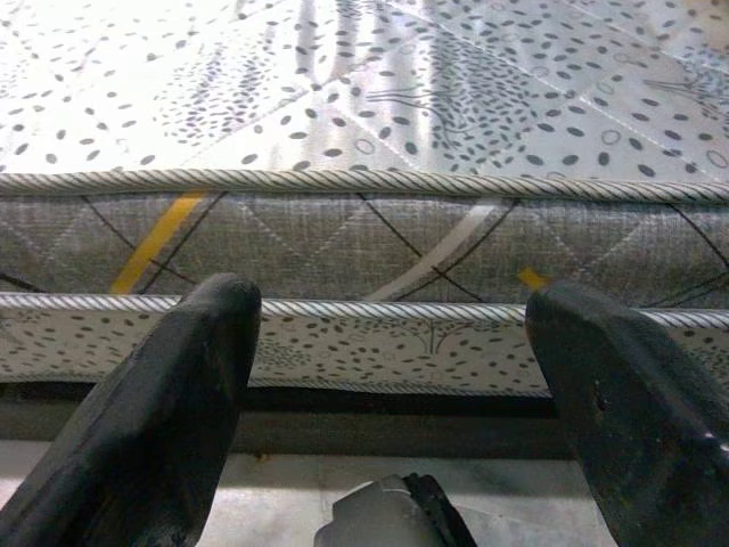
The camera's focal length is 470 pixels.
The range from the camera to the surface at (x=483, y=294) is 23.4 centimeters.
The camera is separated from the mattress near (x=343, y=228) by 21.7 centimeters.
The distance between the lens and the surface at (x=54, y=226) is 22.9 centimeters.
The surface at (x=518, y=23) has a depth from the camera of 27.5 centimeters.
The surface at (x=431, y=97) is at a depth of 23.1 centimeters.
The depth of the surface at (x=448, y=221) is 21.1 centimeters.
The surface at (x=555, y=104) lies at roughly 23.0 centimeters from the camera.
